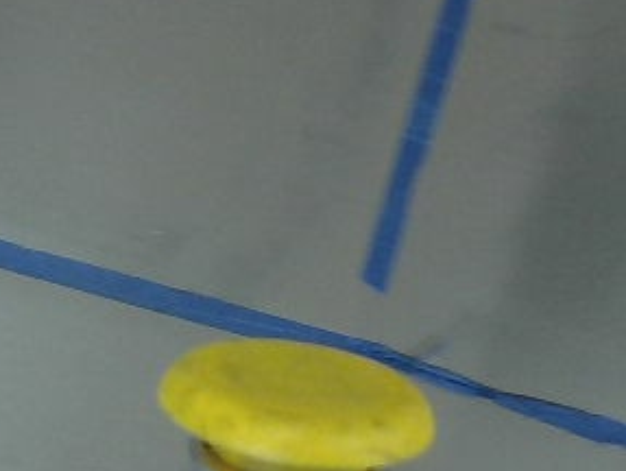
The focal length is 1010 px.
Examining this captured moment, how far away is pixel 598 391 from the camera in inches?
14.65

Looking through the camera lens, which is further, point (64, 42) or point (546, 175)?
point (546, 175)

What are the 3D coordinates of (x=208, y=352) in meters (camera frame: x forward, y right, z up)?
(0.150, -0.016, -0.017)

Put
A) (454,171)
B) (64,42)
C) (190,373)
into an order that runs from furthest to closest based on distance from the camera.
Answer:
1. (454,171)
2. (64,42)
3. (190,373)

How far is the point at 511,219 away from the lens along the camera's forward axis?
361mm

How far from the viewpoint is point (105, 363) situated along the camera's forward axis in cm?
34.7

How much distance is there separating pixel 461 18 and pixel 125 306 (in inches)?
5.83

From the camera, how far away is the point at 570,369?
0.37m

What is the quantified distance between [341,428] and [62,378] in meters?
0.23

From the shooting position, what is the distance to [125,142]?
0.34 metres

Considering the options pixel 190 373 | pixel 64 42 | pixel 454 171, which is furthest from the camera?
pixel 454 171

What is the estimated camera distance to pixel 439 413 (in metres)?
0.36

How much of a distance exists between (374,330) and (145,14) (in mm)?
133

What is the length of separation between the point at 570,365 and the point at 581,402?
1.4cm

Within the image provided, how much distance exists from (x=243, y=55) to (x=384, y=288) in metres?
0.09

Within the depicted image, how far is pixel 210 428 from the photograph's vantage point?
13.5cm

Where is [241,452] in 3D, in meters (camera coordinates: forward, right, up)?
(0.137, -0.010, -0.030)

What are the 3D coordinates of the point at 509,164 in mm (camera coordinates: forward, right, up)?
(359, 66, 23)

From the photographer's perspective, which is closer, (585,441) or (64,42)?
(64,42)

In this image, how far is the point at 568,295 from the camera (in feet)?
1.20

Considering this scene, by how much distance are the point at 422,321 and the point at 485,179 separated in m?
0.05

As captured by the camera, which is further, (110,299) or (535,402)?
(535,402)

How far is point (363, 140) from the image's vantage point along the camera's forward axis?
35.2 cm
